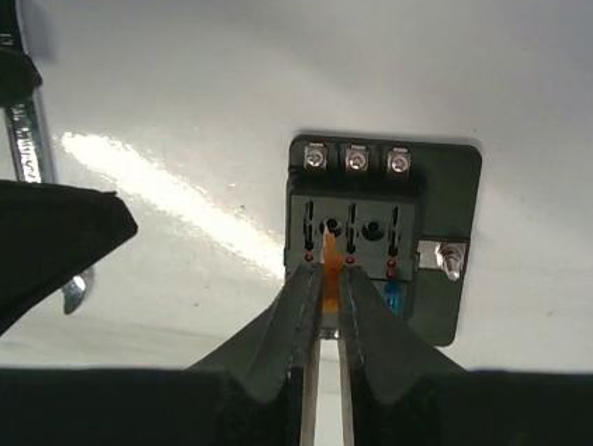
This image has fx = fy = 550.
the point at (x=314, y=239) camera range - 20.2cm
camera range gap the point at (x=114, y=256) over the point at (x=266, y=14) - 4.6cm
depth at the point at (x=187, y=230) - 22.6cm
